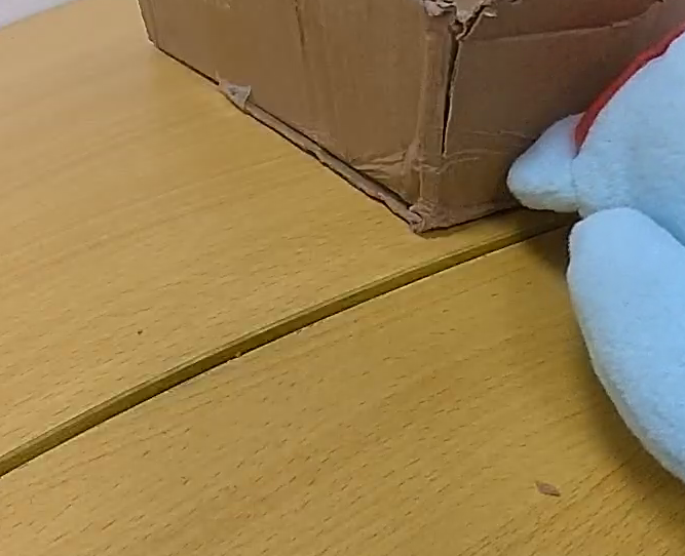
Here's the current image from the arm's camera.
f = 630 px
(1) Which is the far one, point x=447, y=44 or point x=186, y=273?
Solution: point x=186, y=273
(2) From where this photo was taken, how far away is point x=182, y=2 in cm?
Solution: 25.8 cm
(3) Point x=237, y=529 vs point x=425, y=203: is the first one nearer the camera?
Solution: yes
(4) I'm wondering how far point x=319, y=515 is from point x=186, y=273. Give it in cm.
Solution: 8.7 cm
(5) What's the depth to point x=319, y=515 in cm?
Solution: 12.3 cm
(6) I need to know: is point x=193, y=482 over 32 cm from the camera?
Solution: no
